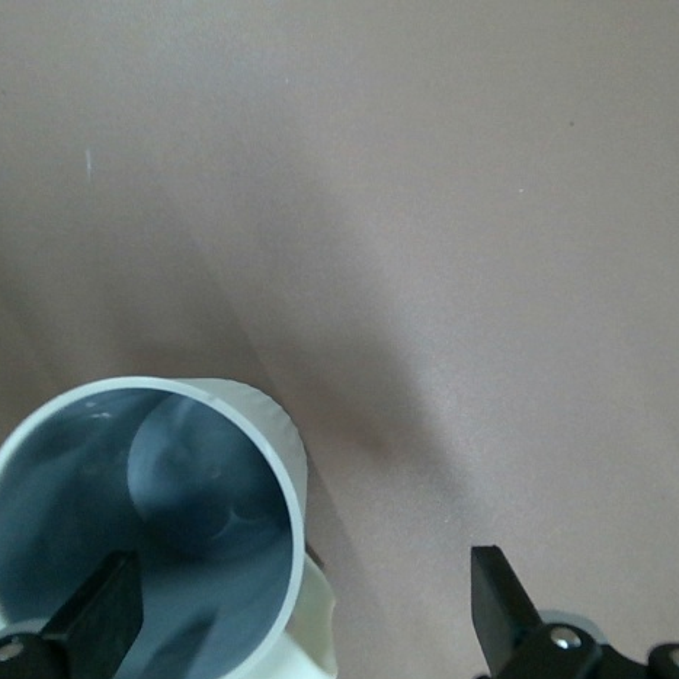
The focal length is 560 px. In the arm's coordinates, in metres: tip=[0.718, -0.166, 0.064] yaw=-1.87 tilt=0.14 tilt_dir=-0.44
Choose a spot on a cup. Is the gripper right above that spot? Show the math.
Cup: pixel (182, 473)
Going straight down, the gripper lands at: (308, 556)
Gap right in the image ≈ -0.051 m
Gap up in the image ≈ 0.013 m
Image right, in the arm's axes = (cos(yaw), sin(yaw)) = (cos(-1.87), sin(-1.87)) = (-0.295, -0.956)
Image up, in the arm's axes = (-sin(yaw), cos(yaw)) = (0.956, -0.295)
Move = gap right × image right + gap up × image up = -0.051 × (-0.295, -0.956) + 0.013 × (0.956, -0.295) = (0.027, 0.045) m
Target = tip + move = (0.718, -0.166) + (0.027, 0.045) = (0.745, -0.121) m
Length of the move = √(0.027² + 0.045²) = 0.052 m
Lined up (within 0.02 m)? 0.052 ≥ 0.02, so no
